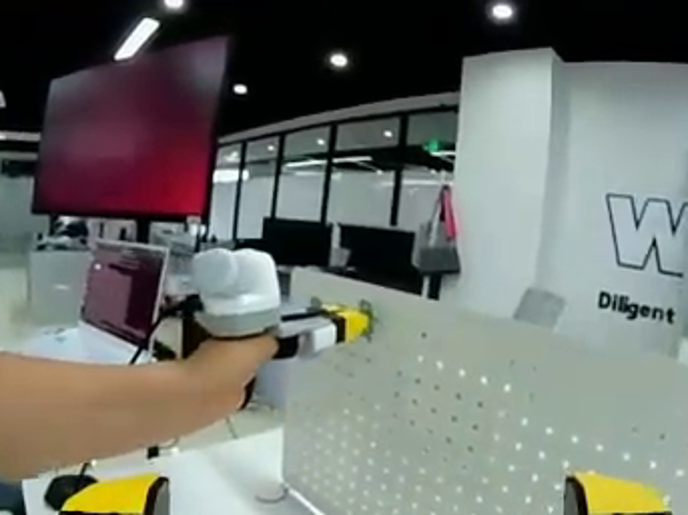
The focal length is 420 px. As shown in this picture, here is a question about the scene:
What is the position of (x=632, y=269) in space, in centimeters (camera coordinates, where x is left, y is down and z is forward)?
(-177.1, 4.7, 217.8)

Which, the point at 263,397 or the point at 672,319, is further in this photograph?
the point at 263,397

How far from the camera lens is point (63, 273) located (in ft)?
11.34

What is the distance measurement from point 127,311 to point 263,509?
55.0 cm

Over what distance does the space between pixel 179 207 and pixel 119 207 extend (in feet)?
0.55

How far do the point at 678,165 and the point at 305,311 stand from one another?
2.63m

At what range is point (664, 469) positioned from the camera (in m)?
0.24

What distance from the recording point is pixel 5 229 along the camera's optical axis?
4539 mm

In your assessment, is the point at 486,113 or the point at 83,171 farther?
the point at 486,113

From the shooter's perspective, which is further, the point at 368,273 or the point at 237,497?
the point at 368,273

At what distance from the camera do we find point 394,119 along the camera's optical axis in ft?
14.04

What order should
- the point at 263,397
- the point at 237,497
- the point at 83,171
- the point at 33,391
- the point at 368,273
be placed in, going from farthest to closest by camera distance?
the point at 368,273 > the point at 263,397 > the point at 83,171 > the point at 237,497 > the point at 33,391

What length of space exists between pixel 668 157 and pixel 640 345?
1.19 m

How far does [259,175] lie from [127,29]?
2.89m

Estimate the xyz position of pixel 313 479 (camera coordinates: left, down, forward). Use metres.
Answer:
(0.048, 0.330, 0.569)

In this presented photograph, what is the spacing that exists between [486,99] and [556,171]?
2.292 feet

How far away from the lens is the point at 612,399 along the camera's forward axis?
28.1 cm

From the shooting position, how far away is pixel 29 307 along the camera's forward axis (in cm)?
343.0

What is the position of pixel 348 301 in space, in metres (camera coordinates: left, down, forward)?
(-0.005, 0.054, 0.518)

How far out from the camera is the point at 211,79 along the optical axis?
682 mm

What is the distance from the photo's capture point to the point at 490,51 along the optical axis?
288.1 centimetres

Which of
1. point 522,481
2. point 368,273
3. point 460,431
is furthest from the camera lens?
point 368,273

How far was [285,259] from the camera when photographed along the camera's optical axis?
10.499 ft
